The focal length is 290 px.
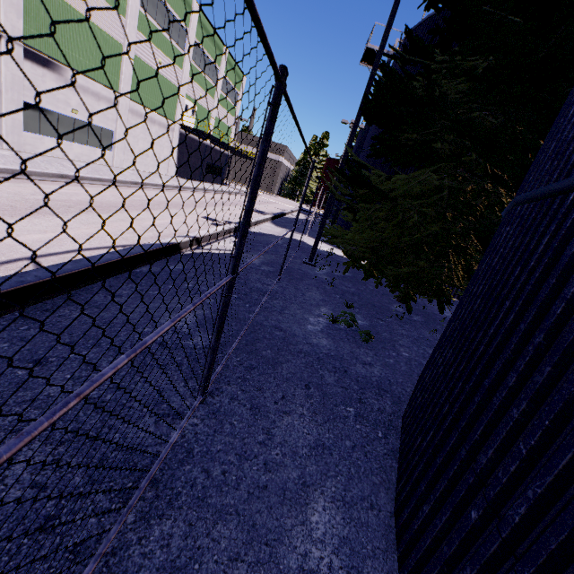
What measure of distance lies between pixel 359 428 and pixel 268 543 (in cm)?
171

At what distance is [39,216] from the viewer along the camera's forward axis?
736 cm

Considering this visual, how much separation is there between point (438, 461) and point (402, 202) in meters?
7.03

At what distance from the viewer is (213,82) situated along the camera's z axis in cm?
3347

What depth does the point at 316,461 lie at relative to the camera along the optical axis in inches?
112

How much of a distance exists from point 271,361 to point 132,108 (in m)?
26.5

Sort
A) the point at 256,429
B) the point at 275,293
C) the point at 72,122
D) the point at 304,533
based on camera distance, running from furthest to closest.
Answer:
the point at 72,122 > the point at 275,293 > the point at 256,429 > the point at 304,533

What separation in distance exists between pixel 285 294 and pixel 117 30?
2373 centimetres

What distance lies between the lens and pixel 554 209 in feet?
6.69

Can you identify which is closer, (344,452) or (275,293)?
(344,452)

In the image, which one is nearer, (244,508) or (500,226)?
(244,508)

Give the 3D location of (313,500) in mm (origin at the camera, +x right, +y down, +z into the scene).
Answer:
(227, 1829, 2465)

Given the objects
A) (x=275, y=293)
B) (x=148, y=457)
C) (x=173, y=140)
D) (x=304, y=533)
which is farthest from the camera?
(x=173, y=140)

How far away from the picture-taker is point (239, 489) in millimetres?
2365

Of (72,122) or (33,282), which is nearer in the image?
(33,282)

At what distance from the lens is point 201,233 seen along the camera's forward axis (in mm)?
9594

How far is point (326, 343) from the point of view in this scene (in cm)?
522

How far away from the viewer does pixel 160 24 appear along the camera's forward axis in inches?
891

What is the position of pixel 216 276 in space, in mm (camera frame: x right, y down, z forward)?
(-1664, -244, 6781)

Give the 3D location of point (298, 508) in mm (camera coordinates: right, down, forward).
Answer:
(92, 1823, 2357)

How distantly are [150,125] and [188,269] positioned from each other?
2461cm

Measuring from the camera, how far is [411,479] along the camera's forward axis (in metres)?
2.50

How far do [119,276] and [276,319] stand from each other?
3.39 meters
